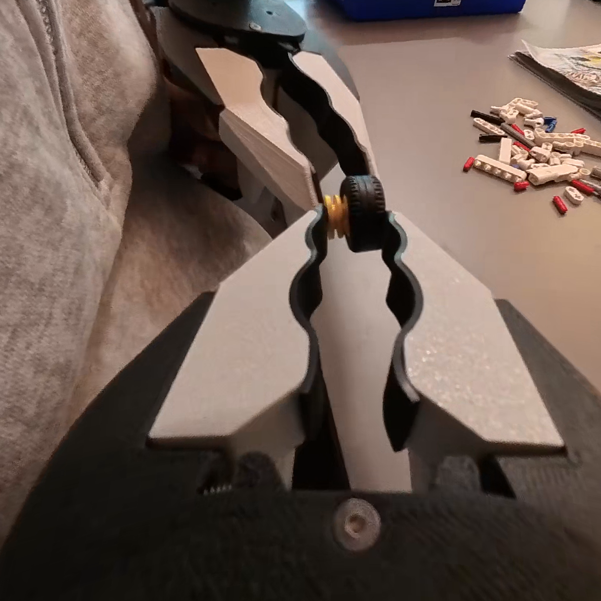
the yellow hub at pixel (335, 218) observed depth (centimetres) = 14.7
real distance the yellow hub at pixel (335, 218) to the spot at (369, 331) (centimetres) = 7.4
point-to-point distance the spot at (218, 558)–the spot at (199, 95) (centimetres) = 16.7
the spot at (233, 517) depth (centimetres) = 5.6
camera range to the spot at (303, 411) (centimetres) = 7.5
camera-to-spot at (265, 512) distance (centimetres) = 5.6
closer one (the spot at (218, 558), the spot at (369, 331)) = spot at (218, 558)
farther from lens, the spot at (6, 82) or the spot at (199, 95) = spot at (199, 95)
